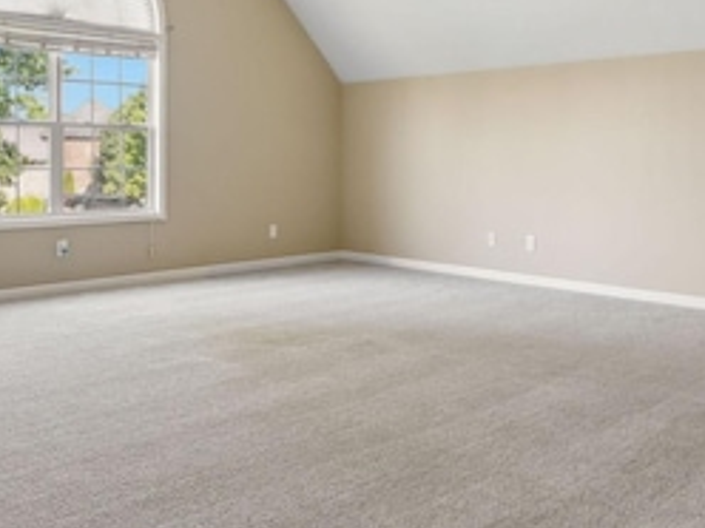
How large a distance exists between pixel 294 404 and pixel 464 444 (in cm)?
85

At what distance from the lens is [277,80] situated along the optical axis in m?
7.58

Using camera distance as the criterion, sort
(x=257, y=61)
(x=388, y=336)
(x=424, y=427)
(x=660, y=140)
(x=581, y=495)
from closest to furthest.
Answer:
1. (x=581, y=495)
2. (x=424, y=427)
3. (x=388, y=336)
4. (x=660, y=140)
5. (x=257, y=61)

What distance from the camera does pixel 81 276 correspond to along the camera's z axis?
21.1 feet

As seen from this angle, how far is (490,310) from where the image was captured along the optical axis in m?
5.73

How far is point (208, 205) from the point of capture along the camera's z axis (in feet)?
23.6

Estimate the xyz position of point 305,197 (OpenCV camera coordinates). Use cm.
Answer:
(-49, -73, 801)

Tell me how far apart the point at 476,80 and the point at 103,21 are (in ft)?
11.0

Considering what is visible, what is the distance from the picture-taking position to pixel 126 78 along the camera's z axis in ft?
21.6

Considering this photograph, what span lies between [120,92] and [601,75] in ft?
13.3

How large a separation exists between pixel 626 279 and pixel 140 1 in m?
4.70

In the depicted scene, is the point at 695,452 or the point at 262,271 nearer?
the point at 695,452

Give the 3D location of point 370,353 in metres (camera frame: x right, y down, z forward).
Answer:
(0.10, 0.48, 4.52)

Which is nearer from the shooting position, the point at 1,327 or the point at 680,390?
the point at 680,390

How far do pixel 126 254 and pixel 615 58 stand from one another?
4.40 m

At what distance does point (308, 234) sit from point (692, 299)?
3760 millimetres

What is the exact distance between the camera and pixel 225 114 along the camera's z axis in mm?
7193

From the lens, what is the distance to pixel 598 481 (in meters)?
2.81

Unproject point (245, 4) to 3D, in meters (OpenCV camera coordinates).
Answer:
(-1.02, -2.51, 7.19)

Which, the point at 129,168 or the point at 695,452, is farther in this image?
the point at 129,168

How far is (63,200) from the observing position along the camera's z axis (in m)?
6.33

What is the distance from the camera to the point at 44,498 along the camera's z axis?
2681 mm

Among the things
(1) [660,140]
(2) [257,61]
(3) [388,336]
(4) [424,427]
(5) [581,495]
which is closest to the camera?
(5) [581,495]
